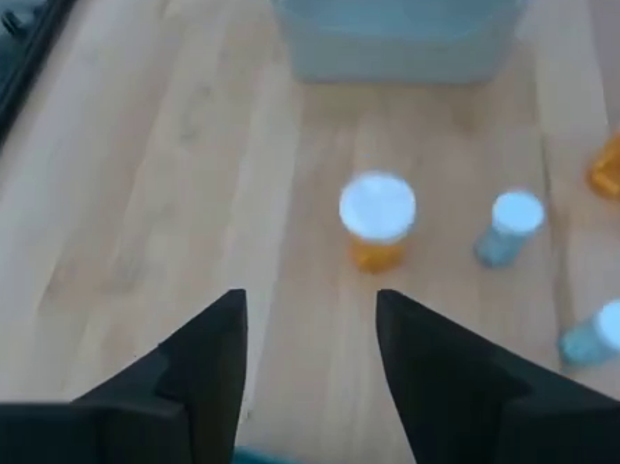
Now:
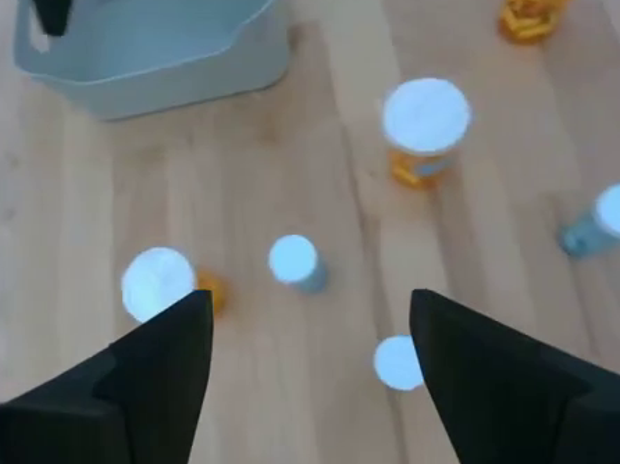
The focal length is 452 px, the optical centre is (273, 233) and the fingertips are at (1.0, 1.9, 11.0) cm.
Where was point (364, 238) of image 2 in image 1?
[553, 232]
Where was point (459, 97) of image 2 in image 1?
out of view
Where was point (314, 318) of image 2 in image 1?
[492, 290]
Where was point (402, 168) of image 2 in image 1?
[606, 175]
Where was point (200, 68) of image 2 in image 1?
[430, 47]
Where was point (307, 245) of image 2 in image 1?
[535, 204]
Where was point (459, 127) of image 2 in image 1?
out of view
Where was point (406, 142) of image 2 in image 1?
out of view
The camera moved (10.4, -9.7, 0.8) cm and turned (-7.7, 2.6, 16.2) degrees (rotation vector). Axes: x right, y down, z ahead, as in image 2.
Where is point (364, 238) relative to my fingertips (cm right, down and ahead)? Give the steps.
Same point in image 1: (553, 232)
Lens distortion: small
With the camera's turn undone = (553, 232) rotated by (7.7, -2.6, -16.2) degrees = (511, 97)
Parallax in x = 511 - 364 = 147 px
Pixels from centre = 511 - 273 = 238 px
Depth = (focal length × move right - pixels from centre × move ahead) / parallax = (452 × 10.4 - 238 × 0.8) / 147 = (4700.8 - 190.4) / 147 = 4510.4 / 147 = 30.7 cm
Right of the camera = (x - centre x) × depth / focal length = (364 - 273) × 30.7 / 452 = 6.2 cm
Down from the camera = (y - centre y) × depth / focal length = (238 - 233) × 30.7 / 452 = 0.3 cm
Offset = (right, down, depth) - fingertips = (6.2, 0.3, 30.7) - (1.0, 1.9, 11.0) = (5.2, -1.6, 19.7) cm
Would the fingertips close on that exact spot? no
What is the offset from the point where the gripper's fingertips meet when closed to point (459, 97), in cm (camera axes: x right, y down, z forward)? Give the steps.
Same point in image 1: out of view, so can't triangulate
Estimated depth ≈ 24.3 cm
Right of the camera = (x - centre x) × depth / focal length = (459 - 273) × 24.3 / 452 = 10.0 cm
Down from the camera = (y - centre y) × depth / focal length = (97 - 233) × 24.3 / 452 = -7.3 cm
Offset = (right, down, depth) - fingertips = (10.0, -7.3, 24.3) - (1.0, 1.9, 11.0) = (9.0, -9.2, 13.3) cm
Would the fingertips close on that exact spot? no
